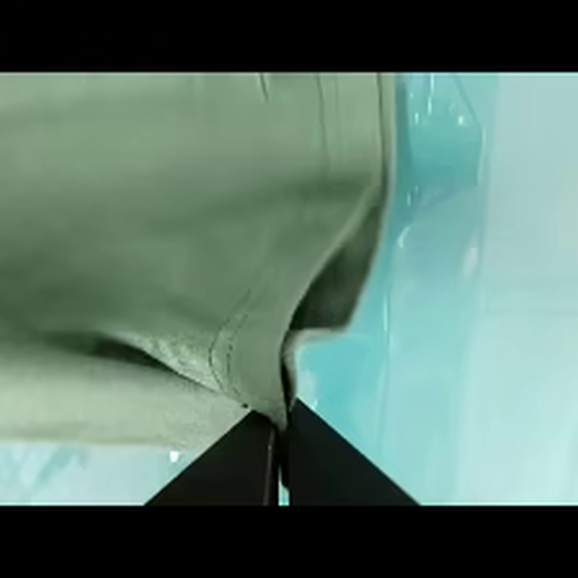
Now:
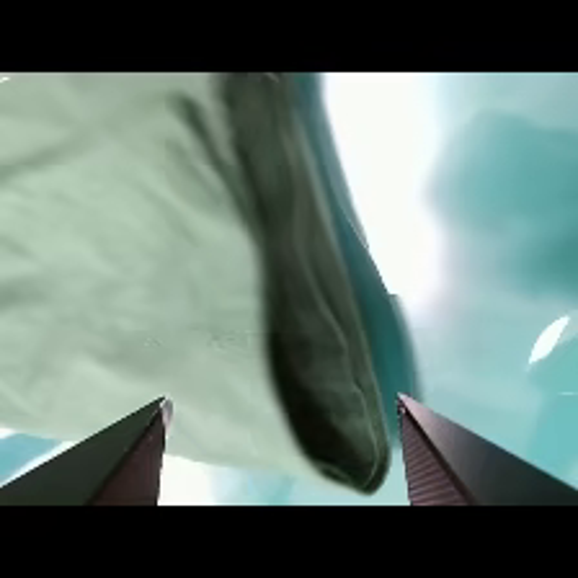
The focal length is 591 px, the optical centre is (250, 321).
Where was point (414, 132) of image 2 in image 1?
out of view
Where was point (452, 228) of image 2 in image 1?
out of view
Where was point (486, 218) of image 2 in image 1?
out of view
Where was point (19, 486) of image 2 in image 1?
on the gripper
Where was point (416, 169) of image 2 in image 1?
out of view
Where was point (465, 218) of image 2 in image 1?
out of view
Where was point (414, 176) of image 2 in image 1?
out of view
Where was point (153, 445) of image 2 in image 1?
on the gripper
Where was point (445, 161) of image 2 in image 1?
out of view
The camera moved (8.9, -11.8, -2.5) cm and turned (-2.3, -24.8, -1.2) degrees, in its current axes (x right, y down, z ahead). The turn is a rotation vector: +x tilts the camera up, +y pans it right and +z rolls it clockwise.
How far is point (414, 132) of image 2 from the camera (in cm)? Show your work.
In image 1: out of view, so can't triangulate
Depth ≈ 18.0 cm
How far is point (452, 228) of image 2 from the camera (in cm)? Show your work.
In image 1: out of view, so can't triangulate
Depth ≈ 18.8 cm
